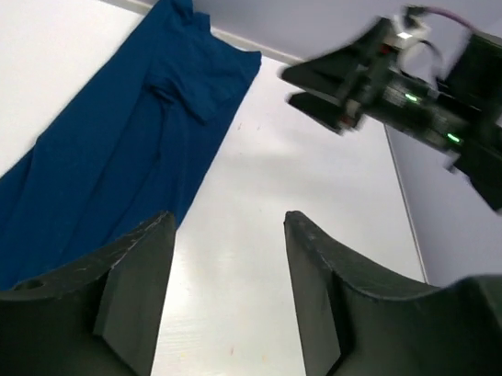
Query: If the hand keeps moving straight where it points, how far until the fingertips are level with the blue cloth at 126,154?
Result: Around 10.8 inches.
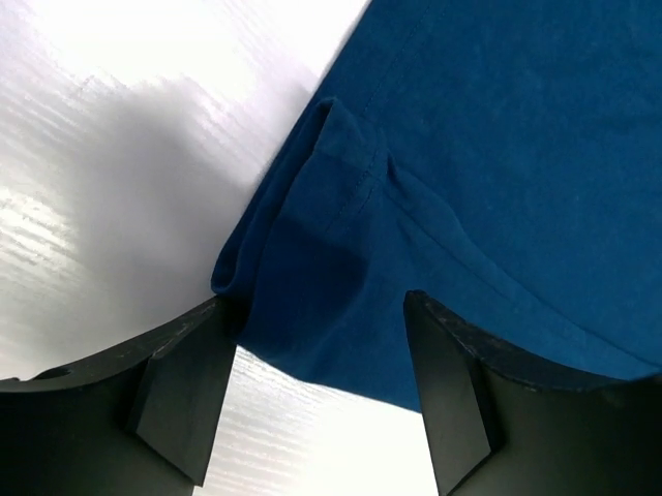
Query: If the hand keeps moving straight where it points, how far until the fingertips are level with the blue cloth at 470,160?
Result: Around 2.3 inches.
